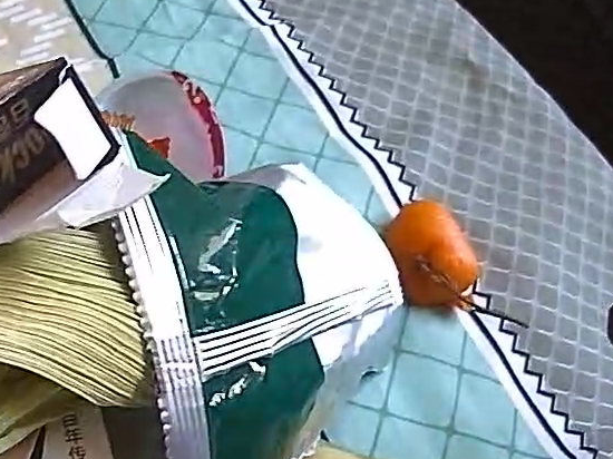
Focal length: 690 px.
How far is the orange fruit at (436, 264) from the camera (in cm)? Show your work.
True size ≈ 4.6 cm
Edge pixels: (414, 201), (453, 310)
Size in pixels = sqrt((453 - 414)^2 + (310 - 201)^2) = 116 px
Distance = focal length * true size / size in pixels = 690 * 4.6 / 116 = 27.4 cm
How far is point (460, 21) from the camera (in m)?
0.361
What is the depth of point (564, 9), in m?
0.734
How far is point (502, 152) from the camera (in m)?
0.312
